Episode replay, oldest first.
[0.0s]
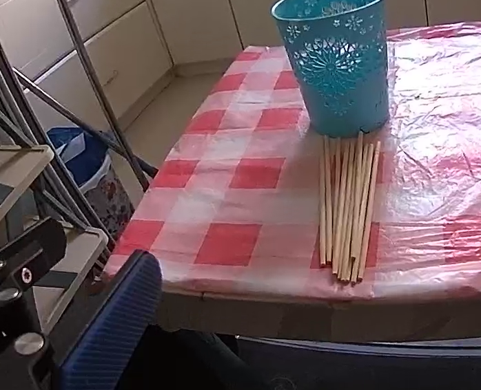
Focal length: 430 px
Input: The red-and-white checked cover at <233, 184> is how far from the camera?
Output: 485 mm
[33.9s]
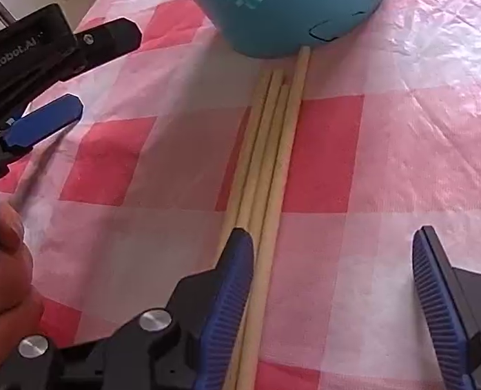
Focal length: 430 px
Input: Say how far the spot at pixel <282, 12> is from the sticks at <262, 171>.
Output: 73 mm
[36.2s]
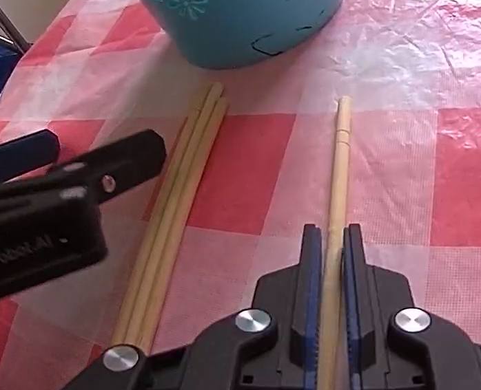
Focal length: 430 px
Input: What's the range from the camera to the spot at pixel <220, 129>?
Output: 185 mm
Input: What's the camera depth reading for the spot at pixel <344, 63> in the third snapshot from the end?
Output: 419 mm
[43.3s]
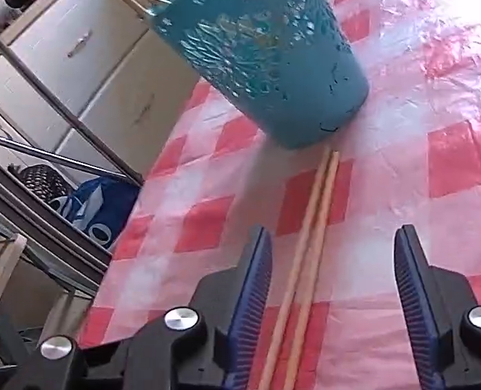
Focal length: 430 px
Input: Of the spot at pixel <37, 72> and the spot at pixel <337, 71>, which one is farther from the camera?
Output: the spot at pixel <37, 72>
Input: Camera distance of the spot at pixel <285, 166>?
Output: 342 mm
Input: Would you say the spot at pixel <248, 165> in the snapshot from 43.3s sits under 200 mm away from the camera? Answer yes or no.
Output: no
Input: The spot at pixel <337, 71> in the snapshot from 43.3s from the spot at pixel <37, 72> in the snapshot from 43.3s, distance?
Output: 1203 mm
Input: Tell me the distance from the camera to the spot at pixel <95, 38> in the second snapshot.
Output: 177 mm
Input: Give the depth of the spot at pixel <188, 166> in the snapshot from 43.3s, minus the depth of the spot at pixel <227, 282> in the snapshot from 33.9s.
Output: 354 mm
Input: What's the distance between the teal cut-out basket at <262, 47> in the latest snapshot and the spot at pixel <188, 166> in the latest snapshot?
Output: 208 mm
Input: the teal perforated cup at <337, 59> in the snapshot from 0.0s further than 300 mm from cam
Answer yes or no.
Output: yes
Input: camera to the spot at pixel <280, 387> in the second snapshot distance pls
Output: 126 mm
